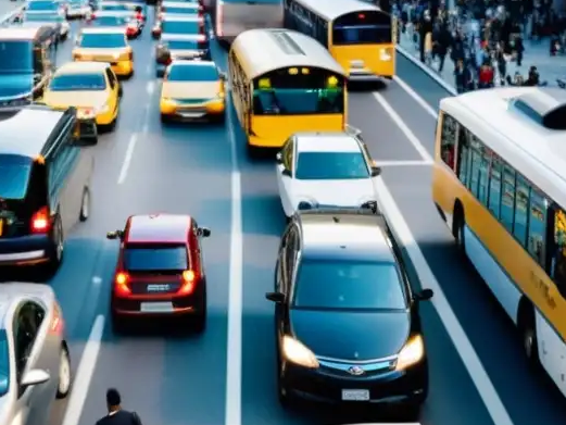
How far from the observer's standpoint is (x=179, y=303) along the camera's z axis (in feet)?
59.0

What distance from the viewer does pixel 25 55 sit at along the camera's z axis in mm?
35057

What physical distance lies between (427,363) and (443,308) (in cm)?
404

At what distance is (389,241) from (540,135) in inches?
109

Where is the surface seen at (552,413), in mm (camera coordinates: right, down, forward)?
(2974, 2214, 15557)

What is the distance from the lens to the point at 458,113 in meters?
22.1

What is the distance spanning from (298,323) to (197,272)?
3261 millimetres

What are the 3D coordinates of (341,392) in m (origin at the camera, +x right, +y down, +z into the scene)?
(0.60, 1.85, 14.45)

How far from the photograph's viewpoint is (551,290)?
15.5 meters

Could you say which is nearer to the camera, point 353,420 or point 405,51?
point 353,420

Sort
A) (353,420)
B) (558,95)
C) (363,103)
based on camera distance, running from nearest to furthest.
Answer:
(353,420), (558,95), (363,103)

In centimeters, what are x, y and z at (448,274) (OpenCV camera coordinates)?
(255, 95, 2158)

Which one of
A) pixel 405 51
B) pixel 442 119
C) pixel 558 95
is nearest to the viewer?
pixel 558 95

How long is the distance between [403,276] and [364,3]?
94.7ft

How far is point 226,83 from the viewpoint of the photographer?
149ft

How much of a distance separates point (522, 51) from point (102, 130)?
17.9 metres

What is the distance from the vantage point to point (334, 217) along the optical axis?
17.7 meters

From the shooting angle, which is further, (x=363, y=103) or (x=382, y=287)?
(x=363, y=103)

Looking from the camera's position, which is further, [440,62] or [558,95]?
[440,62]

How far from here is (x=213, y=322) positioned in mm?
18832

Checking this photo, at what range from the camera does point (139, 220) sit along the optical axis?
18.9 meters

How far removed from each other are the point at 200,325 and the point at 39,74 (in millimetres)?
18705

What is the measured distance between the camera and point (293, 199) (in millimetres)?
22793
